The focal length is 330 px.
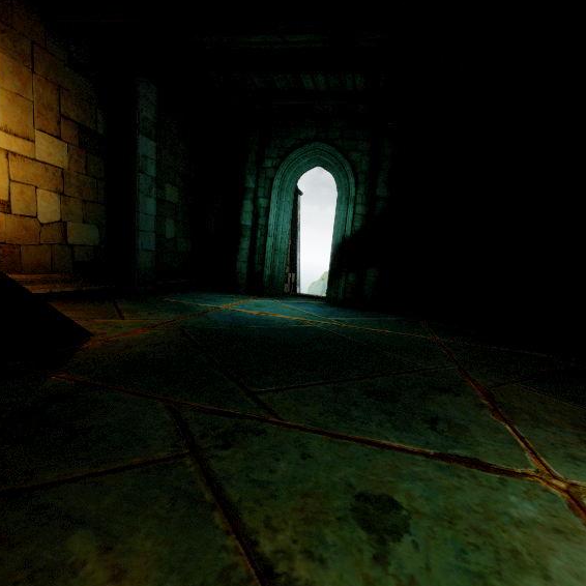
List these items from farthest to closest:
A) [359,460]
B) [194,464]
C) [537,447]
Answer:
[537,447], [359,460], [194,464]

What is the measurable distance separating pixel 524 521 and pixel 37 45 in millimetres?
8544

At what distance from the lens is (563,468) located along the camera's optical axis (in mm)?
2154

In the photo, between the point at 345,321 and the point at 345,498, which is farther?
the point at 345,321

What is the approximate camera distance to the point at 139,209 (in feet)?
24.3

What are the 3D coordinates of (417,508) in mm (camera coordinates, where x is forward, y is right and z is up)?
(1679, 635, -1089)

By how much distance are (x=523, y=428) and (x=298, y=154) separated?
8.26 m

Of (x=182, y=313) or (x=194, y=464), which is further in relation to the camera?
(x=182, y=313)

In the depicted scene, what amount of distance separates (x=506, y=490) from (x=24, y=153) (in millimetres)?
7466

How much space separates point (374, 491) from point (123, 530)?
3.92 ft

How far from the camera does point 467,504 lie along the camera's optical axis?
174 cm

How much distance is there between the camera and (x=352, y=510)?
1.63 meters

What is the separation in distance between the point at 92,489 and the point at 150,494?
0.27 meters

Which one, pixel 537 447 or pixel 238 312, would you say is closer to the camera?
pixel 537 447

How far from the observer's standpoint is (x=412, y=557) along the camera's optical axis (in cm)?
140

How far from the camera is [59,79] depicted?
600cm

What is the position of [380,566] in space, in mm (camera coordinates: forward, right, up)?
(1344, 355, -1098)

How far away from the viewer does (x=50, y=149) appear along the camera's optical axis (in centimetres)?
591

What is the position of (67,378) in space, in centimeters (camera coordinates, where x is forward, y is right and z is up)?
(284, -186, -70)

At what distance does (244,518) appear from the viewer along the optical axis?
5.04 feet

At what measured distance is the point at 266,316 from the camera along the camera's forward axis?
6.51 meters

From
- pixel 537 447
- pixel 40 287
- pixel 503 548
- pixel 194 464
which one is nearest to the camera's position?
pixel 503 548

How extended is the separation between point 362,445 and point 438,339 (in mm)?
4388
